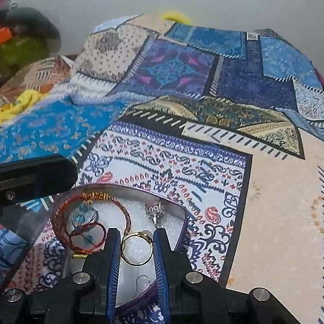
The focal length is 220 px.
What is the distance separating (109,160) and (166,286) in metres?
0.17

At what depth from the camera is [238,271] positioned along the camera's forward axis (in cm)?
15.0

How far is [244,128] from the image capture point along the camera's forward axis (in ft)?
0.86

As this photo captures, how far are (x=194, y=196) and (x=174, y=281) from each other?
0.13 metres

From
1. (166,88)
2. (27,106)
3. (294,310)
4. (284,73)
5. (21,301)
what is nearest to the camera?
(21,301)

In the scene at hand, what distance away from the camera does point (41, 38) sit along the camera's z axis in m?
1.33

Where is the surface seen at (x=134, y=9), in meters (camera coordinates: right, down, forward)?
(-0.140, -0.993, 1.181)

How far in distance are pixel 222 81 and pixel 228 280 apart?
17.11 inches

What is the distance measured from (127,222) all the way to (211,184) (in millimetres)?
92

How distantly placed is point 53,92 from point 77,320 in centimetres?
57.9

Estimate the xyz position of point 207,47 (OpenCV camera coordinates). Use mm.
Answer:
(144, -343, 592)

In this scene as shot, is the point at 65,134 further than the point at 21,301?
Yes

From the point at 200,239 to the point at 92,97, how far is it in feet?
1.25

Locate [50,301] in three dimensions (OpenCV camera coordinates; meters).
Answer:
(-0.036, 0.046, 0.056)

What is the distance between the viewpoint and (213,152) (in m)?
0.24

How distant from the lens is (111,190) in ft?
0.56

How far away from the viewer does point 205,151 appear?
9.33 inches

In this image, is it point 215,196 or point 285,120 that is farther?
point 285,120

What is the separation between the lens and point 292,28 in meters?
0.98

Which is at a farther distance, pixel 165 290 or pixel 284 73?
pixel 284 73

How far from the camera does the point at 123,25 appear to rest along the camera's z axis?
22.68 inches

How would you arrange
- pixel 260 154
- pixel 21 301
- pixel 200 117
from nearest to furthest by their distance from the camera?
pixel 21 301, pixel 260 154, pixel 200 117

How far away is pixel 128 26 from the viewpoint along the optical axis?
0.57 meters
